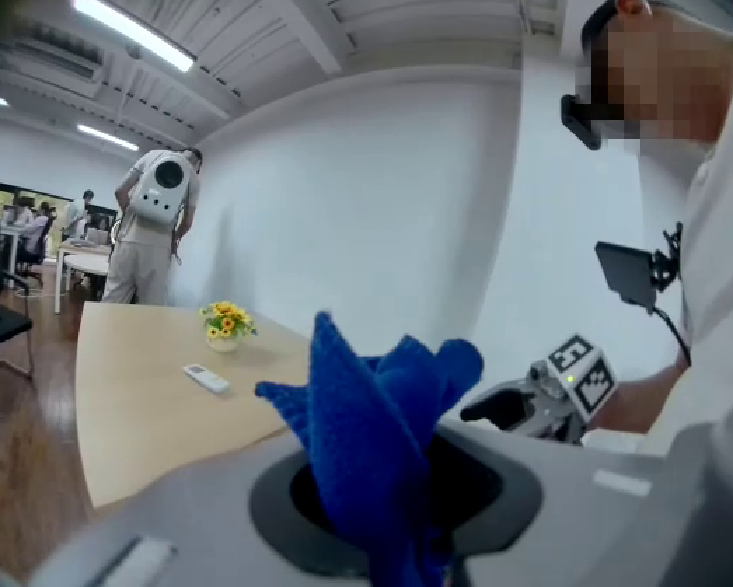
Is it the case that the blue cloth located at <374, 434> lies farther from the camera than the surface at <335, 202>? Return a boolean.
False

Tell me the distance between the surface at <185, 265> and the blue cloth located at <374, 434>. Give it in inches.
Roughly 108.2 inches

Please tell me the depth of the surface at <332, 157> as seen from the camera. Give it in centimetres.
Roughly 123.5 centimetres

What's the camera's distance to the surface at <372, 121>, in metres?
Roughly 1.149 metres

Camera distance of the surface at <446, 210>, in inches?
Roughly 36.1 inches

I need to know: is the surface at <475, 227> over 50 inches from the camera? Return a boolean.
False

